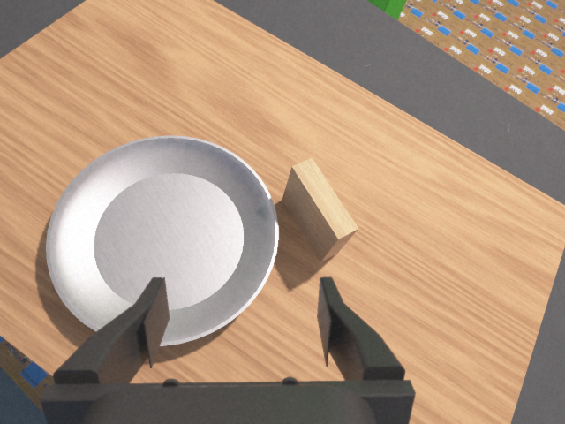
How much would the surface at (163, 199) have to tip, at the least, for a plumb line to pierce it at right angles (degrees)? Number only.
0
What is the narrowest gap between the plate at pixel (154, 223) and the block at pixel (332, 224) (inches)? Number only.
0.7
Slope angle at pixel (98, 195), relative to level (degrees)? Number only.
28
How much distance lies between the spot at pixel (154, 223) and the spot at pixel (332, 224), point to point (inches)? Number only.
6.8
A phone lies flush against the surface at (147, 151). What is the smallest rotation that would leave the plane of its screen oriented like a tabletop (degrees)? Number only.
38
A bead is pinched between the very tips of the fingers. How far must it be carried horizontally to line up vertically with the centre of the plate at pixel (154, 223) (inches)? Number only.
4.6
